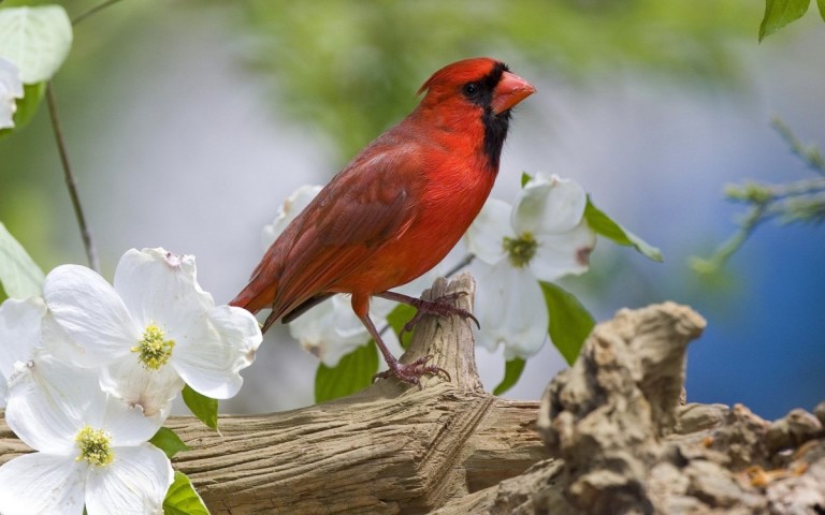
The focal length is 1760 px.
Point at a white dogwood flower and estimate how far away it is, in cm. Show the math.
Location: (153, 328)
Opposite edges: (43, 285), (247, 365)
Size in the image = sqrt((247 - 43)**2 + (365 - 285)**2) = 219 px
Real size ~ 9.6 cm
Depth = focal length * real size / size in the image = 1760 * 9.6 / 219 = 77.2 cm
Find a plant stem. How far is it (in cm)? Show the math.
Location: (70, 181)
Opposite edges: (46, 85), (98, 271)
Size in the image = sqrt((98 - 46)**2 + (271 - 85)**2) = 193 px
Real size ~ 10.4 cm
Depth = focal length * real size / size in the image = 1760 * 10.4 / 193 = 94.8 cm
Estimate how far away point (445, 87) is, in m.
0.98
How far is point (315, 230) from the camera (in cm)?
93.8
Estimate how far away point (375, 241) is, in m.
0.92
